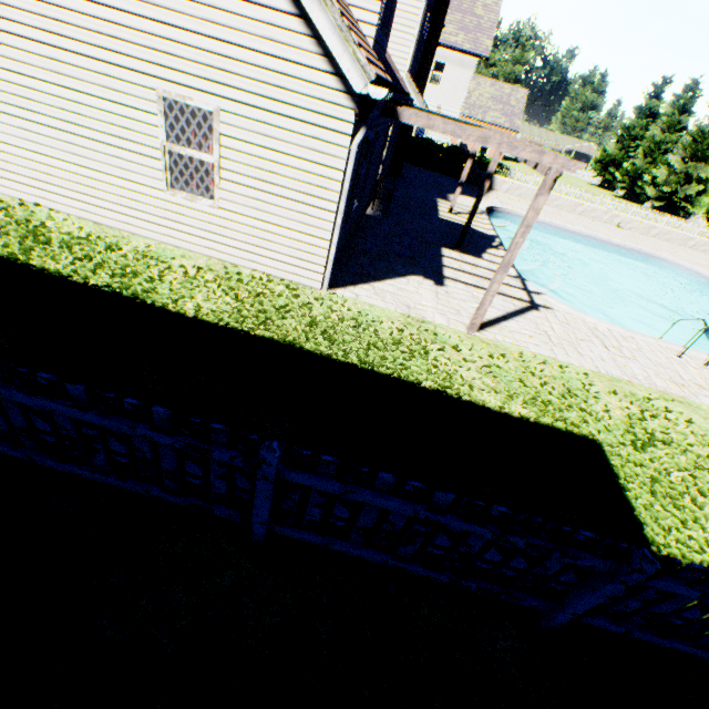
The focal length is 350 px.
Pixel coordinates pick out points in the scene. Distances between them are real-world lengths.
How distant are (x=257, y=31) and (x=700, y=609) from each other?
25.9ft

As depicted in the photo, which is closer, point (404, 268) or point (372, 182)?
point (404, 268)

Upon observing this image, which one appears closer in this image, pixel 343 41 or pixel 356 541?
pixel 356 541

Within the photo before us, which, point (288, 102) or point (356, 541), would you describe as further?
point (288, 102)

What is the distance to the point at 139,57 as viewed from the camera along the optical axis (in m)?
5.30

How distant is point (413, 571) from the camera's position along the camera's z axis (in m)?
3.04

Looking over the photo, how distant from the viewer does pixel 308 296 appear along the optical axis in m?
6.73

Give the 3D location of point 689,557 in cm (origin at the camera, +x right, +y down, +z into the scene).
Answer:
(385, 234, 407)

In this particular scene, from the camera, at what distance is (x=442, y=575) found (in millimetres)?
3002

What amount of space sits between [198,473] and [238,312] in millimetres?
3396

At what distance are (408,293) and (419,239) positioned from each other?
401cm

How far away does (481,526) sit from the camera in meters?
2.52

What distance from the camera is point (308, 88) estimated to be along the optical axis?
5.17 m

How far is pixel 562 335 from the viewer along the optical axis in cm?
806

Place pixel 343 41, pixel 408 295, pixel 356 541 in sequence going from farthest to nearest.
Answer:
pixel 408 295 → pixel 343 41 → pixel 356 541

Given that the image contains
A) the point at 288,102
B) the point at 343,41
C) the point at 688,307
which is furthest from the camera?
the point at 688,307

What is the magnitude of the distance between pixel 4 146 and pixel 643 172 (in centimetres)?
5384

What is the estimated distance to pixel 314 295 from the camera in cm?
680

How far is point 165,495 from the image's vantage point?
3010mm

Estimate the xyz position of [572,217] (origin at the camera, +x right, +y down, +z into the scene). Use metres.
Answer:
(13.49, -8.48, 21.97)

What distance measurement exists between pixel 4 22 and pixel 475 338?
9187mm

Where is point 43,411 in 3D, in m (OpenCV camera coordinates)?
(-2.35, 0.43, 2.68)

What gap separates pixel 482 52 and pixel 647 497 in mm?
32213
